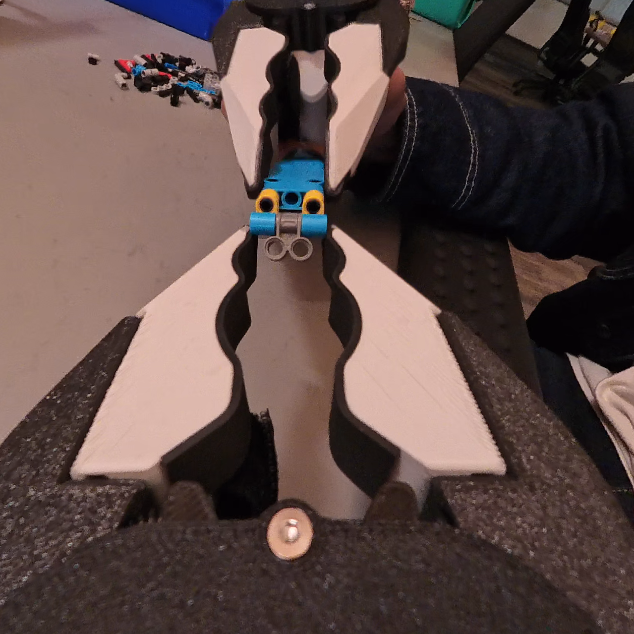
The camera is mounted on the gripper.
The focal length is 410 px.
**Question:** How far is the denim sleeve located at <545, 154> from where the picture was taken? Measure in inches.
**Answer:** 12.3 inches

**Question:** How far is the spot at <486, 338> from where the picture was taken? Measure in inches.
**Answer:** 10.7 inches

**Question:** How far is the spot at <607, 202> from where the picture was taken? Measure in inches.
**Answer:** 12.9 inches

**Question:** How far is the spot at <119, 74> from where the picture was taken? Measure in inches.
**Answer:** 13.8 inches

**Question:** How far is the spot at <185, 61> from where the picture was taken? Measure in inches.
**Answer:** 16.1 inches

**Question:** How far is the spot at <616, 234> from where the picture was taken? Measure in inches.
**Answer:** 13.6 inches

